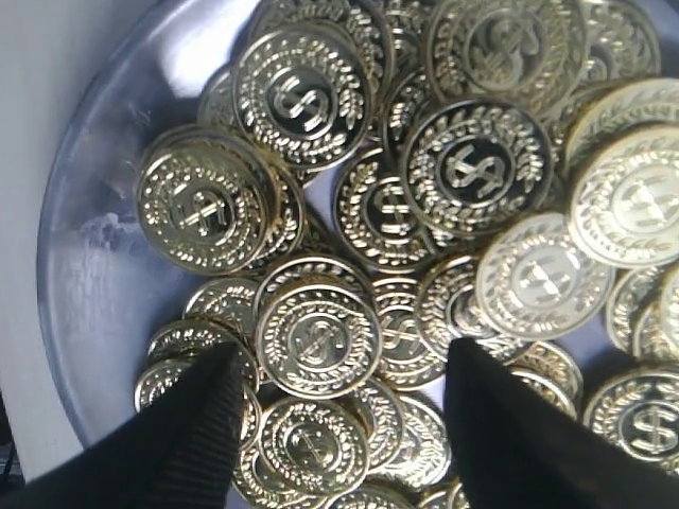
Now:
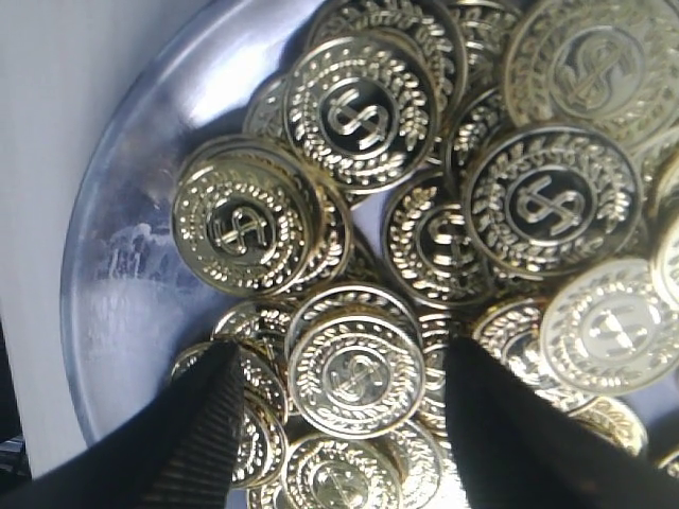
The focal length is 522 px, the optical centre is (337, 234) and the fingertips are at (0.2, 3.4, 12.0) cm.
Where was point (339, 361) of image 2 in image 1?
[302, 327]
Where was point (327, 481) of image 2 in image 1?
[300, 442]
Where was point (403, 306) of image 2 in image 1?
[357, 274]
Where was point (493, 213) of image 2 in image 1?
[427, 182]
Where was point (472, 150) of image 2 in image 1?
[405, 126]
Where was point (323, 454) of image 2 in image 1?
[294, 417]
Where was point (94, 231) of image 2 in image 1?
[65, 223]
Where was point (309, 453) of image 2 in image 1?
[281, 417]
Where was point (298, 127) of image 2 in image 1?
[248, 114]
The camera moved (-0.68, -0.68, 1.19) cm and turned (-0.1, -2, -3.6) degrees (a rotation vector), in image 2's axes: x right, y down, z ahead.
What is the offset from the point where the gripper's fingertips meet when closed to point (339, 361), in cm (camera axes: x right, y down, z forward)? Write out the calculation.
Match in image 1: (302, 327)
Lens distortion: small
Corrected for the turn = (302, 327) rotated by (0.1, 2, 3.6) degrees = (315, 324)
Parallax in y = 324 - 361 = -37 px
Pixels from centre = 324 - 234 = 90 px
Depth = (focal length · move down - pixels from centre · move ahead) / parallax = (522 · (-0.68) - 90 · 1.19) / (-37) = (-354.96 - 107.1) / (-37) = -462.06 / (-37) = 12.5 cm
Right of the camera = (x - centre x) · depth / focal length = (339 - 337) · 12.5 / 522 = 0.0 cm
Down from the camera = (y - centre y) · depth / focal length = (361 - 234) · 12.5 / 522 = 3.0 cm
From the fingertips = (right, down, depth) - fingertips = (0.0, 3.0, 12.5) - (0.2, 3.4, 12.0) = (-0.2, -0.4, 0.5) cm
Would closing now pinch that exact spot? maybe
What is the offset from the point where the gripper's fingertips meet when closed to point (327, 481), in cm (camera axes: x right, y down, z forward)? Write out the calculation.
Match in image 1: (300, 442)
Lens distortion: small
Corrected for the turn = (300, 442) rotated by (0.1, 2, 3.6) degrees = (305, 438)
Parallax in y = 438 - 481 = -43 px
Pixels from centre = 438 - 234 = 204 px
Depth = (focal length · move down - pixels from centre · move ahead) / parallax = (522 · (-0.68) - 204 · 1.19) / (-43) = (-354.96 - 242.76) / (-43) = -597.72 / (-43) = 13.9 cm
Right of the camera = (x - centre x) · depth / focal length = (327 - 337) · 13.9 / 522 = -0.3 cm
Down from the camera = (y - centre y) · depth / focal length = (481 - 234) · 13.9 / 522 = 6.6 cm
From the fingertips = (right, down, depth) - fingertips = (-0.3, 6.6, 13.9) - (0.2, 3.4, 12.0) = (-0.5, 3.2, 1.9) cm
Would closing now pinch that exact spot? no
